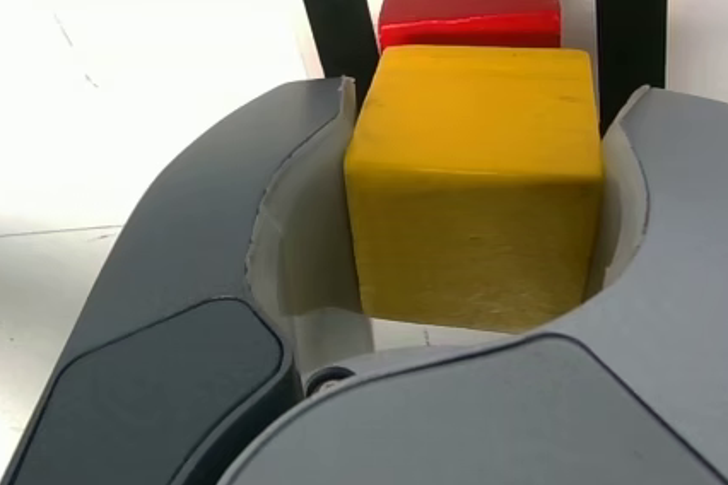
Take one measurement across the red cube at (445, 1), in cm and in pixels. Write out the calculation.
True size ≈ 4.1 cm
Edges: (383, 2), (557, 0)
Size in pixels = √((557 - 383)² + (2 - 0)²) = 174 px
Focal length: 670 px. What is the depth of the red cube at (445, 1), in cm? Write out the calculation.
Distance = focal length · true size / size in pixels = 670 · 4.1 / 174 = 15.8 cm
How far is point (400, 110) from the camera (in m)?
0.117
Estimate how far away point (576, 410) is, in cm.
5.6
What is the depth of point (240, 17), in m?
0.197
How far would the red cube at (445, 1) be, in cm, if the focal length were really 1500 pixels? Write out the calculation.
Distance = focal length · true size / size in pixels = 1500 · 4.1 / 174 = 35.3 cm
